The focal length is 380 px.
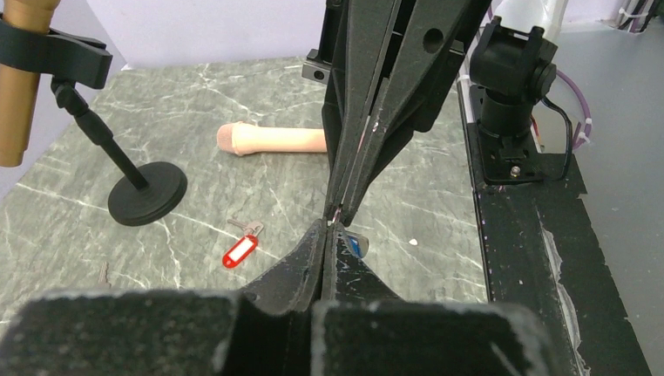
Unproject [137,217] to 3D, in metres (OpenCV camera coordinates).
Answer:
(-0.260, 0.040, 0.509)

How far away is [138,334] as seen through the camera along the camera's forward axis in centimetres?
3.3

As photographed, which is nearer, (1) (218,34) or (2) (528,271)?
(2) (528,271)

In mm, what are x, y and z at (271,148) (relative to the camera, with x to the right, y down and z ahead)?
(-88, -57, 551)

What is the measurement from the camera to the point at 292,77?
0.69 m

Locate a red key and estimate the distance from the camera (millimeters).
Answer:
(240, 253), 454 millimeters

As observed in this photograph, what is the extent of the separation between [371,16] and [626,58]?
2.079 feet

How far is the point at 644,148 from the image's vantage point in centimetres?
45.1

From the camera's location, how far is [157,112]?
2.271 ft

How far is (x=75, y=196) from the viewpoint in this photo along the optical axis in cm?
57.6

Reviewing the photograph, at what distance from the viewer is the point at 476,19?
167mm

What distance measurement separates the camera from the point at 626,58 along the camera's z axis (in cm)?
57.0

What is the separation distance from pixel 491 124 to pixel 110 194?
53.7 cm

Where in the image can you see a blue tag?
[354, 243]

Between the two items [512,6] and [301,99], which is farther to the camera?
[301,99]

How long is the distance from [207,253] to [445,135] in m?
0.35

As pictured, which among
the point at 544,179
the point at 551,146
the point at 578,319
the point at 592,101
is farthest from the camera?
the point at 592,101

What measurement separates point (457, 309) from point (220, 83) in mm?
752

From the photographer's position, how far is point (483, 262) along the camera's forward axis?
15.65 inches
